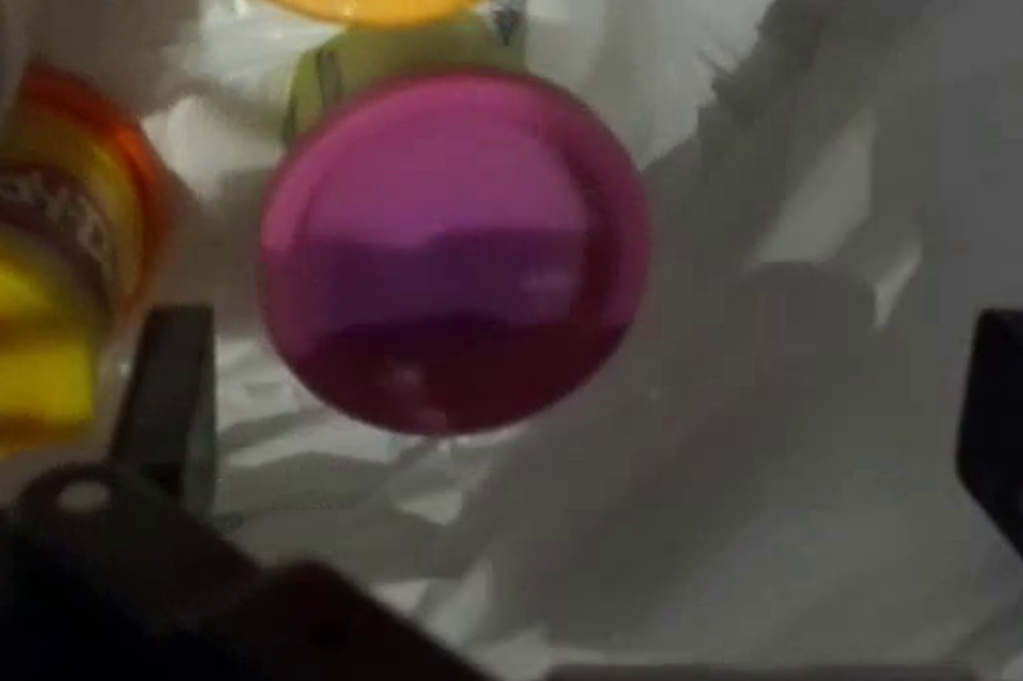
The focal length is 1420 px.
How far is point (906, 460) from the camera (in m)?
0.179
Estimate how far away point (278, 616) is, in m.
0.093
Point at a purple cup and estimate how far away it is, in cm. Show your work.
Location: (454, 209)
Edge pixels: (261, 252), (649, 252)
Apparent size = 649 - 261 = 388 px
Physical size ≈ 4.8 cm
Depth = focal length * physical size / apparent size = 1420 * 4.8 / 388 = 17.6 cm
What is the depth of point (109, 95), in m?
0.220
